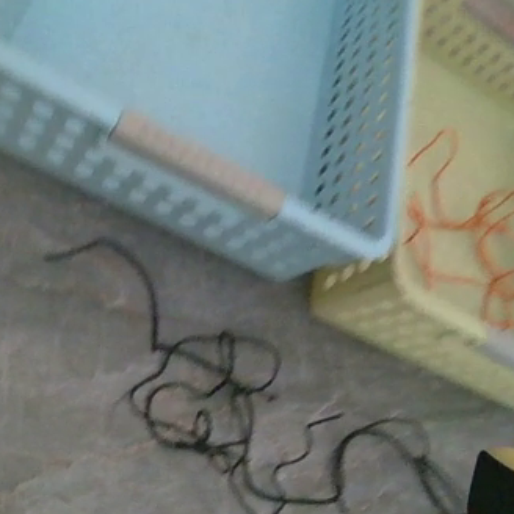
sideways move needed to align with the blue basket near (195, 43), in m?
Left 0.014 metres.
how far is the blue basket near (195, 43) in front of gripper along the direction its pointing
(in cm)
~33.9 centimetres.
